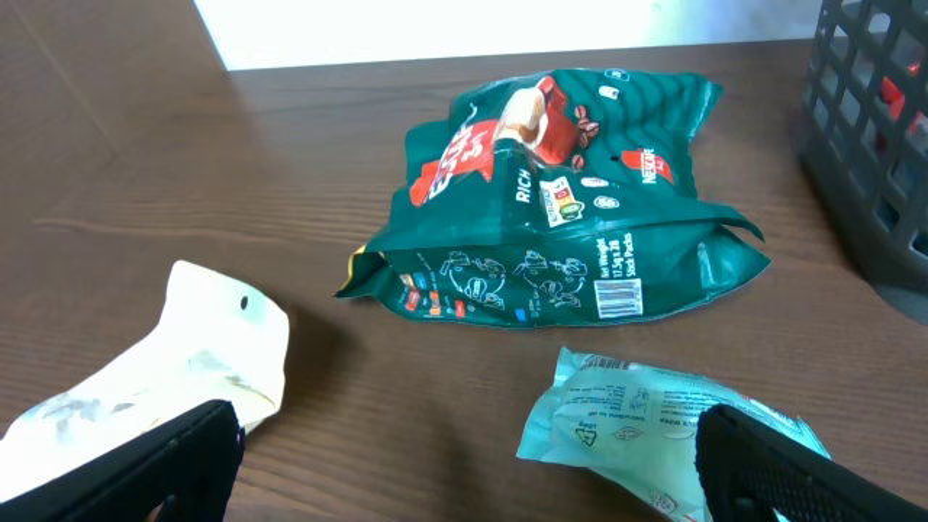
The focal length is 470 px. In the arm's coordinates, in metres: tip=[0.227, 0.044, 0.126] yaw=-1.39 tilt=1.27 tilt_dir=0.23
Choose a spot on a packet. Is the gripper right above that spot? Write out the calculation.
Packet: pixel (553, 229)
Spot straight below the gripper: below the picture
Offset right in the picture ~ 0.034 m
Offset up in the picture ~ 0.133 m
Picture right, in the arm's axes = (cos(yaw), sin(yaw)) = (cos(-1.39), sin(-1.39)) = (0.180, -0.984)
Picture up, in the arm's axes = (-sin(yaw), cos(yaw)) = (0.984, 0.180)
Move = offset right * picture right + offset up * picture up = 0.034 * (0.180, -0.984) + 0.133 * (0.984, 0.180) = (0.137, -0.010) m
Goal = tip + move = (0.227, 0.044) + (0.137, -0.010) = (0.364, 0.034) m
Distance to move = sqrt(0.137**2 + (-0.010)**2) = 0.137 m
Lined up (within 0.02 m)? 0.137 >= 0.02, so no
